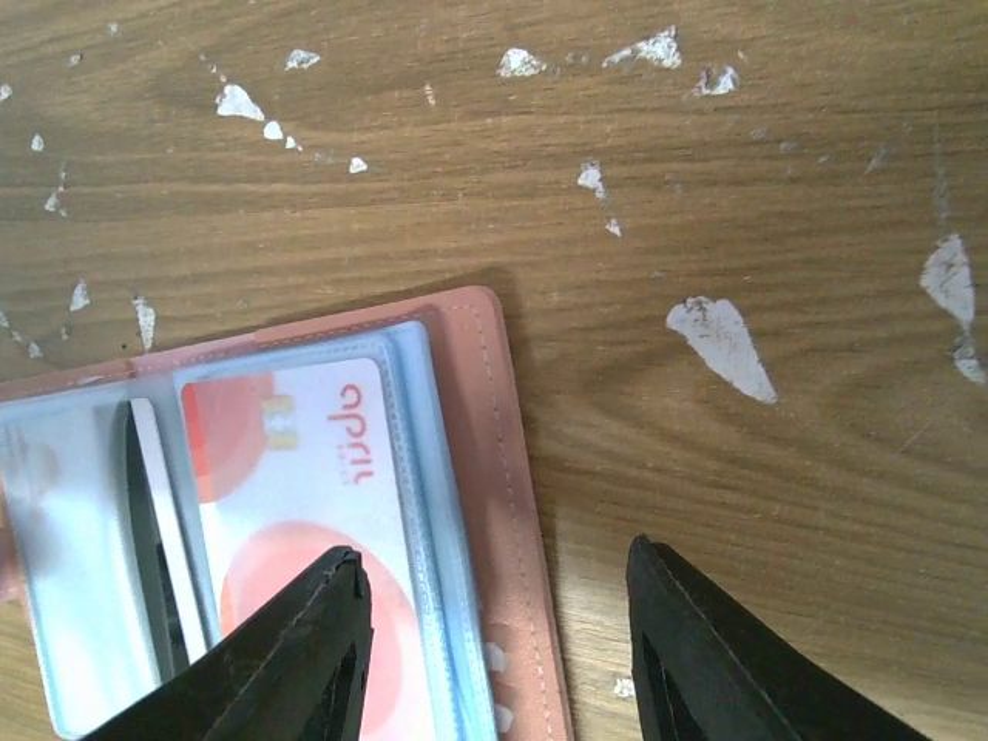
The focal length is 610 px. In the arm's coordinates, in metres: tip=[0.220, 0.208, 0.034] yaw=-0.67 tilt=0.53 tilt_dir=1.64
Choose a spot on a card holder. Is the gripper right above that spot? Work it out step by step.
Card holder: pixel (64, 440)
Going straight down, the gripper lands at: (545, 530)
Error right in the picture ≈ -0.123 m
Error up in the picture ≈ 0.011 m
Picture right, in the arm's axes = (cos(yaw), sin(yaw)) = (cos(-0.67), sin(-0.67)) = (0.784, -0.621)
Picture up, in the arm's axes = (-sin(yaw), cos(yaw)) = (0.621, 0.784)
Move = error right · picture right + error up · picture up = -0.123 · (0.784, -0.621) + 0.011 · (0.621, 0.784) = (-0.090, 0.085) m
Target = tip + move = (0.220, 0.208) + (-0.090, 0.085) = (0.130, 0.293) m
Length of the move = √((-0.090)² + 0.085²) = 0.124 m
Lined up (within 0.02 m)? 0.124 ≥ 0.02, so no
